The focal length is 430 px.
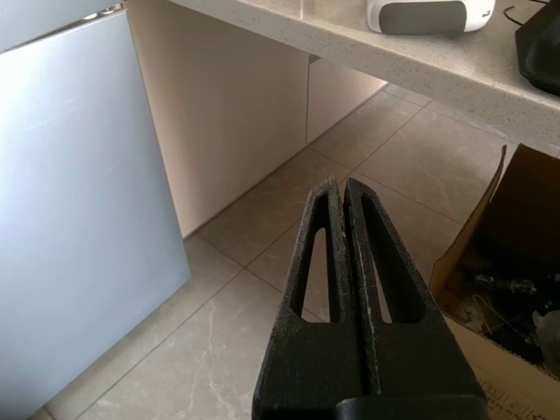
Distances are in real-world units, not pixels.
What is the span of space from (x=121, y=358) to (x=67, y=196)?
50.6 cm

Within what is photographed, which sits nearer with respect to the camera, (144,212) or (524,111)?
(524,111)

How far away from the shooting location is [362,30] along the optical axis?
54.5cm

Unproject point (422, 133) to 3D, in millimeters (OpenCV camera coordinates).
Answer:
(593, -320, 1757)

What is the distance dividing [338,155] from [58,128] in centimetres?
109.9

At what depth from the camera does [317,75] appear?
1429 millimetres

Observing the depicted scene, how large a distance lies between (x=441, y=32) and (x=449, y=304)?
854mm

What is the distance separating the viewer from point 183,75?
0.999 metres

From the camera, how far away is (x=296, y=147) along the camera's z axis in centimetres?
152.5

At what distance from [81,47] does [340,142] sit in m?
1.150

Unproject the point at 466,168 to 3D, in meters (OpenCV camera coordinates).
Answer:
(0.716, -0.159, 1.605)

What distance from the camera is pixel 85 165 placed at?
81.7 cm

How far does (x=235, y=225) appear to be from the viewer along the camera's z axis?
1423mm

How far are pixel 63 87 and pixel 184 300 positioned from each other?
2.276ft

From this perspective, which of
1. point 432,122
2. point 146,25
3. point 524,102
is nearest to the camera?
point 524,102

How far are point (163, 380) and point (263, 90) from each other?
2.678ft

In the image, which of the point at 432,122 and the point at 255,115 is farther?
the point at 432,122

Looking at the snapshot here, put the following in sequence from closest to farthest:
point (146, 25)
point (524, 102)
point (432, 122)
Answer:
point (524, 102), point (146, 25), point (432, 122)

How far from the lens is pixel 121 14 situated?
0.738 meters

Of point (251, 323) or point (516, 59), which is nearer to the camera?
point (516, 59)

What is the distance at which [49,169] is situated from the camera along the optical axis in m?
0.768

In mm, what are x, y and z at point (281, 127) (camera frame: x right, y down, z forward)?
(6, -269, 1399)

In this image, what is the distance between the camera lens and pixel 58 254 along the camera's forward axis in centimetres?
86.1
